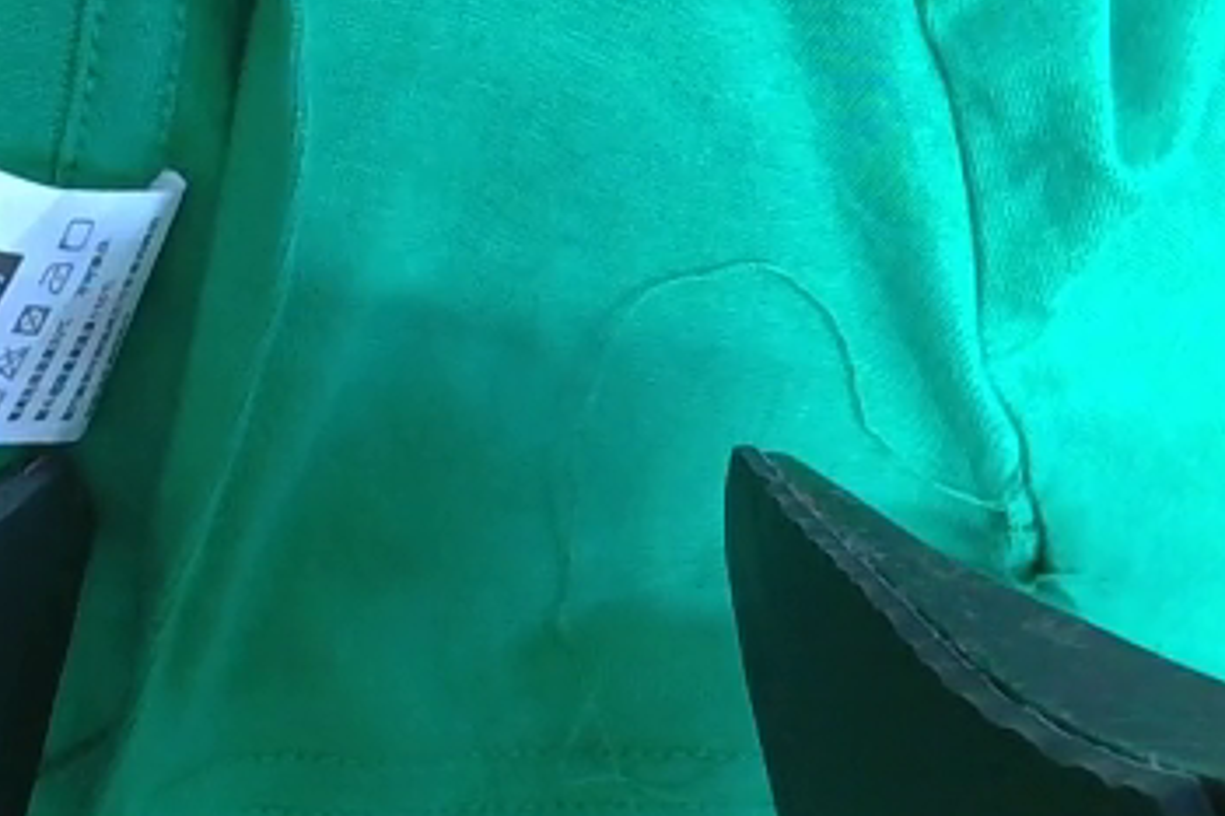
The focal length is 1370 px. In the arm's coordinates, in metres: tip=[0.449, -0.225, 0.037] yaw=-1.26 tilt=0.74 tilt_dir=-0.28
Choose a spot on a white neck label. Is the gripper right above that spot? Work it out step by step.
White neck label: at (1, 299)
Spot straight below the gripper: (352, 436)
Error right in the image ~ -0.039 m
Error up in the image ~ 0.024 m
Image right, in the arm's axes = (cos(yaw), sin(yaw)) = (cos(-1.26), sin(-1.26)) = (0.306, -0.952)
Image up, in the arm's axes = (-sin(yaw), cos(yaw)) = (0.952, 0.306)
Move = error right * image right + error up * image up = -0.039 * (0.306, -0.952) + 0.024 * (0.952, 0.306) = (0.011, 0.044) m
Target = tip + move = (0.449, -0.225) + (0.011, 0.044) = (0.460, -0.181) m
Distance to move = sqrt(0.011**2 + 0.044**2) = 0.045 m
Lined up (within 0.02 m)? 0.045 >= 0.02, so no
